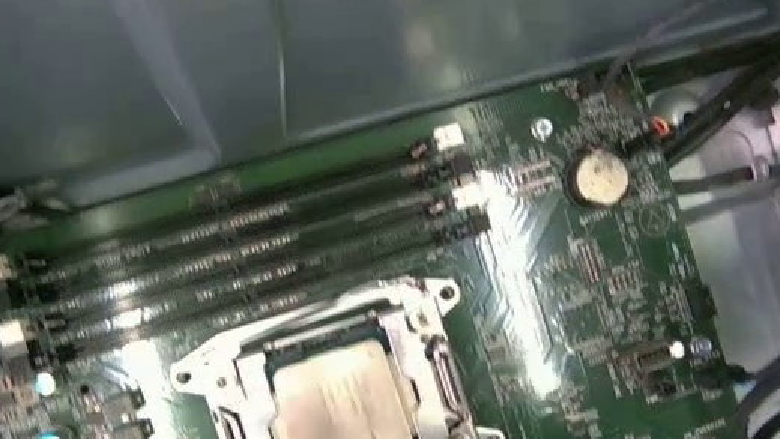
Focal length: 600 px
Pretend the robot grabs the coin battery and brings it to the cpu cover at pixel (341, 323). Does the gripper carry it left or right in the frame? left
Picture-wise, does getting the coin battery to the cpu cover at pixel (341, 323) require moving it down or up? down
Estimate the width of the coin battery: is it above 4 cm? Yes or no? no
